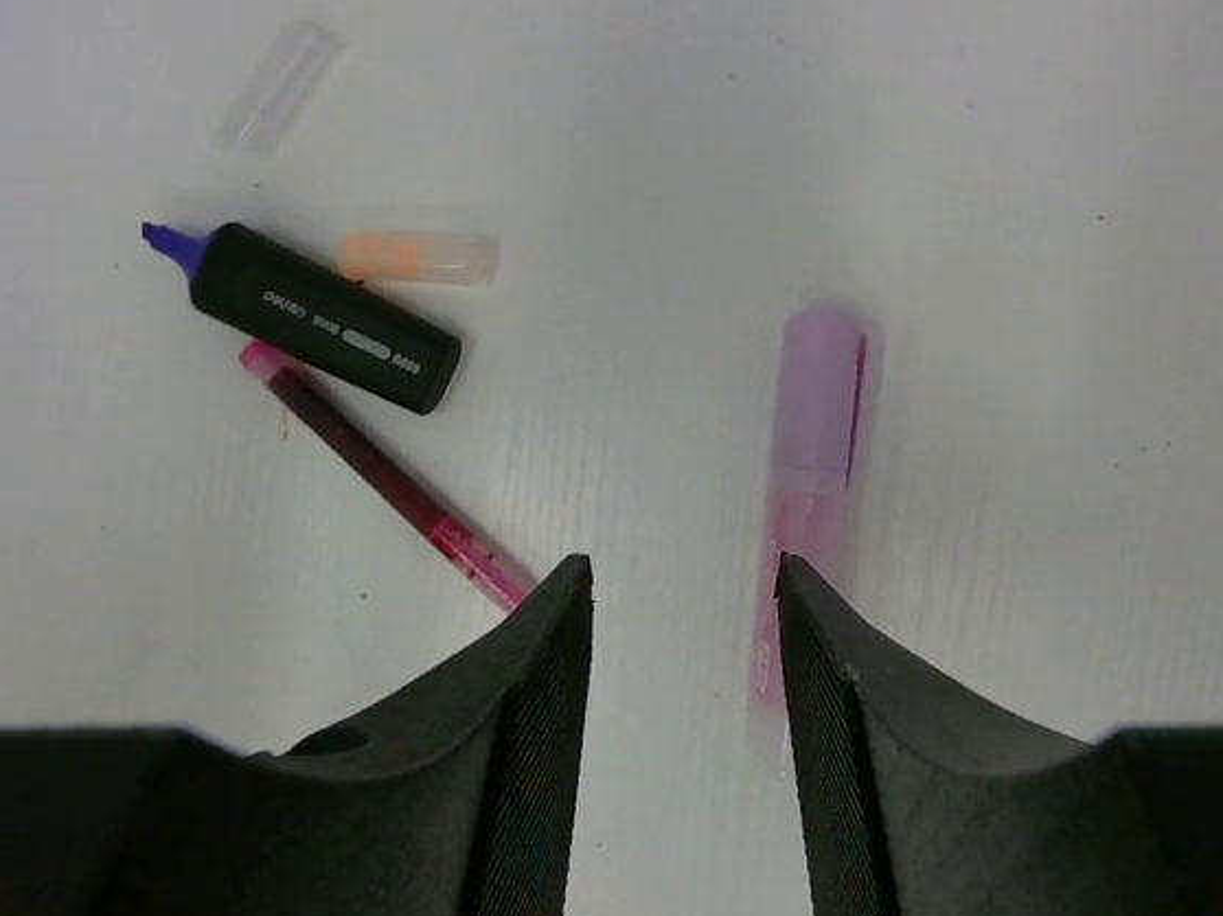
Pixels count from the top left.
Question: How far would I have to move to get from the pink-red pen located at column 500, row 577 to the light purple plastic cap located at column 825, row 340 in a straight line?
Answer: approximately 4.3 inches

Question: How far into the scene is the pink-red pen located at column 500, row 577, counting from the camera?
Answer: approximately 9.3 inches

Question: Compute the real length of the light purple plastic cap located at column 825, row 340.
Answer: approximately 1.6 inches

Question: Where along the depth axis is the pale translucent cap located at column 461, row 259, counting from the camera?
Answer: approximately 9.4 inches

